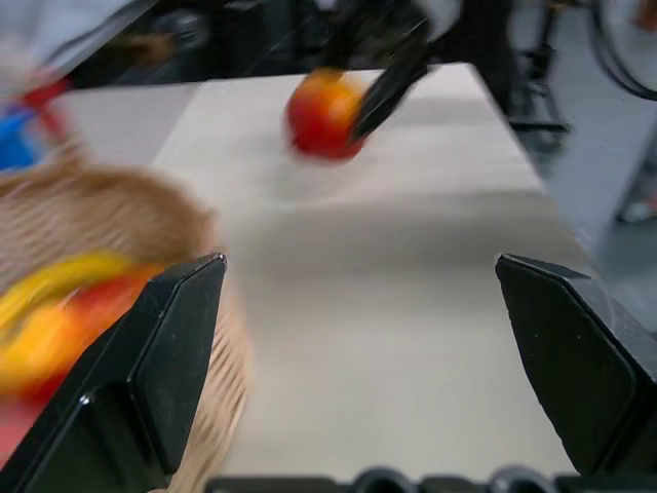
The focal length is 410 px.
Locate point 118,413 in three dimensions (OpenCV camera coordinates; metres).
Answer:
(-0.031, 0.025, 0.060)

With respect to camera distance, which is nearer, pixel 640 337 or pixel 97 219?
pixel 640 337

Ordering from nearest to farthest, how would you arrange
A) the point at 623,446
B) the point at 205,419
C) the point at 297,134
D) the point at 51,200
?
the point at 623,446 → the point at 205,419 → the point at 51,200 → the point at 297,134

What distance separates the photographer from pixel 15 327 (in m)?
0.23

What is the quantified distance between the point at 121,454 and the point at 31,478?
0.042 feet

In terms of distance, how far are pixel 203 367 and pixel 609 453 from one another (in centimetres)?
7.6

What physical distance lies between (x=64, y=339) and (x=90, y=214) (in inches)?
3.66

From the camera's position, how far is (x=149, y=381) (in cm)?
6.2

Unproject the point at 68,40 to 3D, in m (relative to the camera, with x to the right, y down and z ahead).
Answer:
(-0.593, -0.475, 0.913)

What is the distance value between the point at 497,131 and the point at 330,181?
0.20 m

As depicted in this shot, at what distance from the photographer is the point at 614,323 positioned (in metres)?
0.07

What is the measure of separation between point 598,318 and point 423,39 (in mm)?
216

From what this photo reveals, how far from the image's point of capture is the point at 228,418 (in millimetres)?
218

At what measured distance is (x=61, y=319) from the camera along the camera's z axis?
8.18 inches

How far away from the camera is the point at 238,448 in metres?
0.22

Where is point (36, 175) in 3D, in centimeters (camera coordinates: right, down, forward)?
(-17.6, -4.4, 24.2)

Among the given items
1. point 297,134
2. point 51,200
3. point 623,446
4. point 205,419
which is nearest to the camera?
point 623,446

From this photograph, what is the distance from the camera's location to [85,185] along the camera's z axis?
0.816 feet

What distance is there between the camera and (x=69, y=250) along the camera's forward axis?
27.3 cm

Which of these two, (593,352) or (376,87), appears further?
(376,87)

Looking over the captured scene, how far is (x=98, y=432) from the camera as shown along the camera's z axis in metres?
0.06

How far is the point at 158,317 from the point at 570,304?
0.07m
